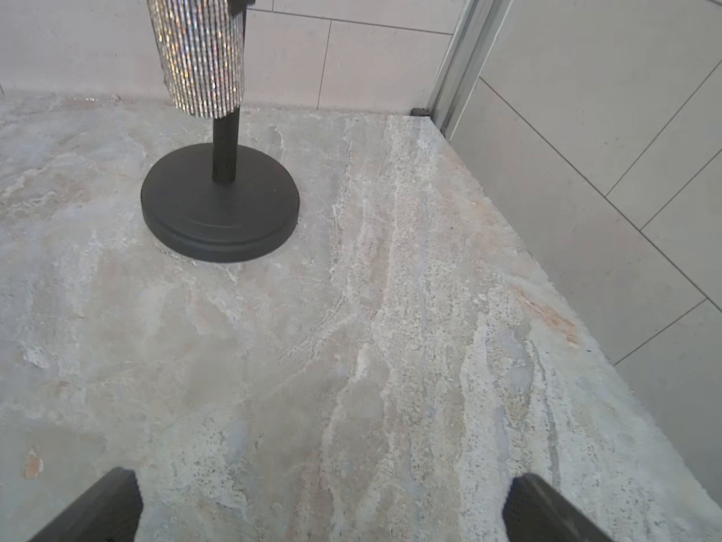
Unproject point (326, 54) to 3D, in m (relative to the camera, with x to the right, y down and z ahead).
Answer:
(-0.040, -0.219, 0.413)

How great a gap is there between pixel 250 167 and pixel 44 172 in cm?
14.8

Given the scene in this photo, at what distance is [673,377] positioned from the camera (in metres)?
0.295

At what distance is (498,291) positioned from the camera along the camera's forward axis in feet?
0.976

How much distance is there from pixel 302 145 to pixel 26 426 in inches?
10.87

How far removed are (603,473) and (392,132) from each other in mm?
317

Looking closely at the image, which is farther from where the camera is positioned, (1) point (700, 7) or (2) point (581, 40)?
(2) point (581, 40)

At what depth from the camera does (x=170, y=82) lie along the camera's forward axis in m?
0.188

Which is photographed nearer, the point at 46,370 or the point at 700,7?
the point at 46,370

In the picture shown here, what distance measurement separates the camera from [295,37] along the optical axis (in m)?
0.390

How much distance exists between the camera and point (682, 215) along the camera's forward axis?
0.284 meters

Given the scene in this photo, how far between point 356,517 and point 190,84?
0.210 meters

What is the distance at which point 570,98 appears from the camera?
0.353m

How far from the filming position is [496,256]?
0.322 metres

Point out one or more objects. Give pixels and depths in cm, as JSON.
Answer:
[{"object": "round black stand", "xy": [222, 212], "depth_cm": 25.2}, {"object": "glittery microphone", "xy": [198, 7], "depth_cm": 16.1}]

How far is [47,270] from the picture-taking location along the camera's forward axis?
8.38 inches

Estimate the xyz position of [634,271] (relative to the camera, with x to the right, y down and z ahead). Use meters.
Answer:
(0.204, 0.000, 0.314)

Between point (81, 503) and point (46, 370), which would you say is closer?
point (81, 503)
